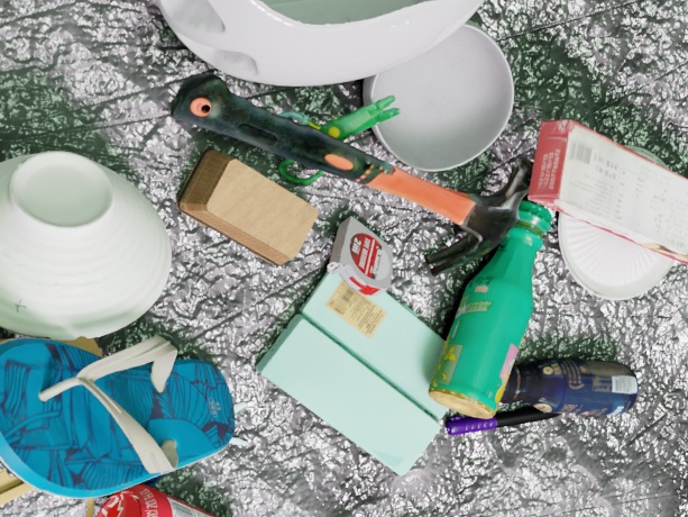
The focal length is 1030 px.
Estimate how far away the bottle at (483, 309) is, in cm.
98.5
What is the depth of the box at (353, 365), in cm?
97.6
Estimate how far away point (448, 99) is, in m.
0.892
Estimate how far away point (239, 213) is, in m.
0.857
